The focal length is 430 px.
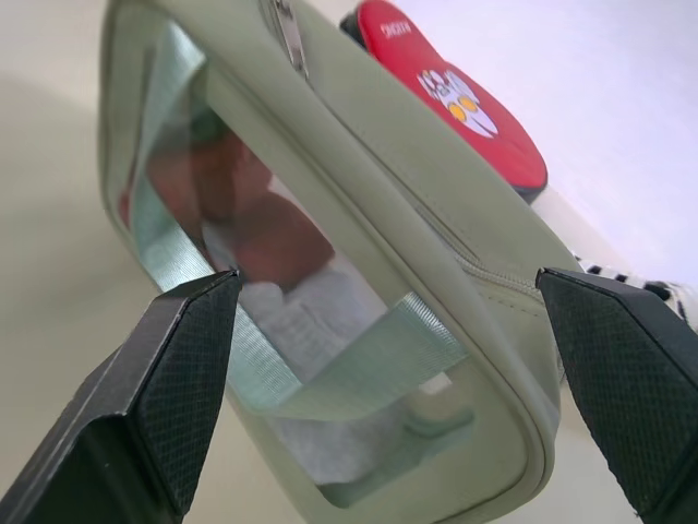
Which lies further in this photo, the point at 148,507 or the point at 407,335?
the point at 407,335

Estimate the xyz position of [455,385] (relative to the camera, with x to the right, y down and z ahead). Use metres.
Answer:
(0.034, 0.038, 0.132)

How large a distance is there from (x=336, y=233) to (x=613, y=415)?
0.091m

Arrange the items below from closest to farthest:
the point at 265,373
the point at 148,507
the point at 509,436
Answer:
the point at 148,507
the point at 509,436
the point at 265,373

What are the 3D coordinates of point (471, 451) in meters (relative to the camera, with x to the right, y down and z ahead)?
(0.040, 0.060, 0.136)

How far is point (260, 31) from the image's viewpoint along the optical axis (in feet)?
0.528

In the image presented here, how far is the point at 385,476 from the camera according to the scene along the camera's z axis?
0.564 ft

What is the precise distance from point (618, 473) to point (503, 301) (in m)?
0.067

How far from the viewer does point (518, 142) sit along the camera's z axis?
0.450 m

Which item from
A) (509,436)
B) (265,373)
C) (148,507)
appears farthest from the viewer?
(265,373)

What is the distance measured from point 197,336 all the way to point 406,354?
7.9 cm

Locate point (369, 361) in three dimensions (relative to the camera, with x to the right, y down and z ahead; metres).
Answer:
(0.008, 0.033, 0.143)

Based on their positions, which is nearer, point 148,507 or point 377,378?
point 148,507

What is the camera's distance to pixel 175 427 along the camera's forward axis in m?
0.064

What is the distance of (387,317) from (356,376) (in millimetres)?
28

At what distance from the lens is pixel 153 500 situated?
61 millimetres

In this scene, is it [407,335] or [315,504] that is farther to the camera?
[315,504]

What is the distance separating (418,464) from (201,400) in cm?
11.1

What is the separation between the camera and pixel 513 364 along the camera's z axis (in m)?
0.120

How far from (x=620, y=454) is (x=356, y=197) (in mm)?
91

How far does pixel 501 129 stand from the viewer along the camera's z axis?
446 mm

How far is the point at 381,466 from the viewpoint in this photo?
0.568 ft

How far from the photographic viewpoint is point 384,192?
0.430ft
